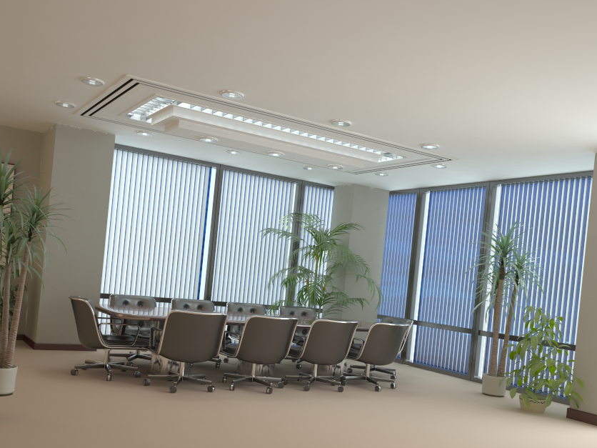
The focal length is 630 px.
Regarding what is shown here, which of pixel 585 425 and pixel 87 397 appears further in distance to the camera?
pixel 585 425

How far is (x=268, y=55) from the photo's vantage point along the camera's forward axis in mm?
5187

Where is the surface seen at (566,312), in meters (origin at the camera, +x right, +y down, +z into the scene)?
(3.58, 1.18, 8.40)

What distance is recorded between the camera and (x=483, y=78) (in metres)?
5.25

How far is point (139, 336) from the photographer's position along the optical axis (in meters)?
7.56

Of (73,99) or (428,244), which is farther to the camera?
(428,244)

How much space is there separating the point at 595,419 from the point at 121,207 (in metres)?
7.07

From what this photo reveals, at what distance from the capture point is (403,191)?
37.1 ft

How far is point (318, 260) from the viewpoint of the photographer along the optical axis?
36.6ft

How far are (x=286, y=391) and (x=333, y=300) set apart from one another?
11.0ft

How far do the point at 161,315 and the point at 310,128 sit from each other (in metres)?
2.73

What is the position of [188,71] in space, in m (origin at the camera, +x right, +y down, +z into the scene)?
(-0.99, -1.36, 5.78)

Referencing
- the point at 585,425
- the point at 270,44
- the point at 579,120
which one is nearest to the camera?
the point at 270,44

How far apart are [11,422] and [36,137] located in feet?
18.6

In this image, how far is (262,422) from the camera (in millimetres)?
5374

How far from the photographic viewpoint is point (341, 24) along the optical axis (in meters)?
4.46

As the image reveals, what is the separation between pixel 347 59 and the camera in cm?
512

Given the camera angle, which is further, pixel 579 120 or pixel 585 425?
pixel 585 425

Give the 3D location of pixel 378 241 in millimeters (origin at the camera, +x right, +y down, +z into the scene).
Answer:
(1434, 328, 11406)

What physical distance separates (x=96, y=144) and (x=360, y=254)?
16.0 feet

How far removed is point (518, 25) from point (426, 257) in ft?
22.5

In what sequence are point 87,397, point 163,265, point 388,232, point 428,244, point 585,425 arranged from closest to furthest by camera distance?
point 87,397 < point 585,425 < point 163,265 < point 428,244 < point 388,232

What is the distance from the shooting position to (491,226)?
31.5 ft
